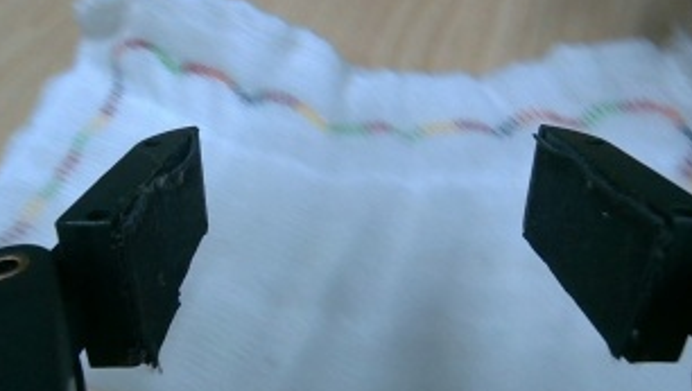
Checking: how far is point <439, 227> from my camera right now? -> 0.167 m
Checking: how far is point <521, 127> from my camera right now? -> 0.184 m
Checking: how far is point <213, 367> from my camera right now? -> 0.151 m
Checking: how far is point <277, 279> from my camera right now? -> 0.162 m
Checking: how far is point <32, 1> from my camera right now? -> 0.234 m
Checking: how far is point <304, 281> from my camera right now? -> 0.161 m
